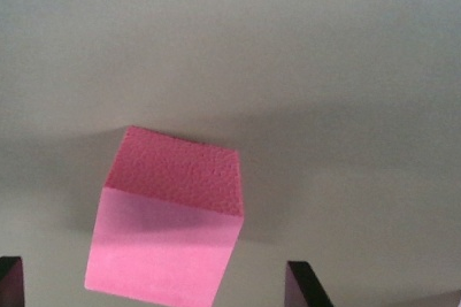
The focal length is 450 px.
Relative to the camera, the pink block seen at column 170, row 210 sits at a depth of 7.3 inches.
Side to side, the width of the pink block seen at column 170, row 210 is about 2.4 inches.
